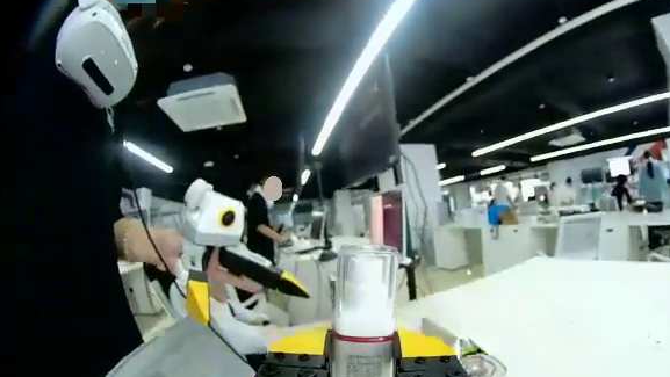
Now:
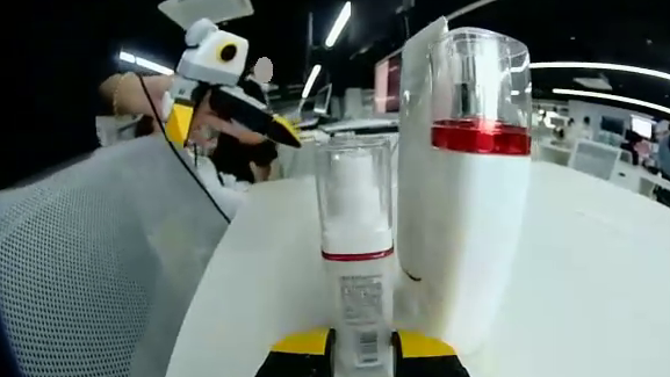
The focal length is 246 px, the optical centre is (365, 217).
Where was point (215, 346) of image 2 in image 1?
out of view
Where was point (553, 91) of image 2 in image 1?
[531, 159]
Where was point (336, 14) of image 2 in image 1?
[323, 119]
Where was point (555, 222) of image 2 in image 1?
[541, 348]
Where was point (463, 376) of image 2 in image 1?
on the gripper
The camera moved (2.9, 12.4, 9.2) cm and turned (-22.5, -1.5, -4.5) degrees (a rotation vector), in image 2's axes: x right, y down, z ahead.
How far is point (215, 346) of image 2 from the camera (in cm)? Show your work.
Same point in image 1: out of view, so can't triangulate
Depth by eye ≈ 13.4 cm
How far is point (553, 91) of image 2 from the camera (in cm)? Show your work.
Same point in image 1: (531, 159)
Lens distortion: too large to triangulate
Depth by eye ≈ 353.6 cm
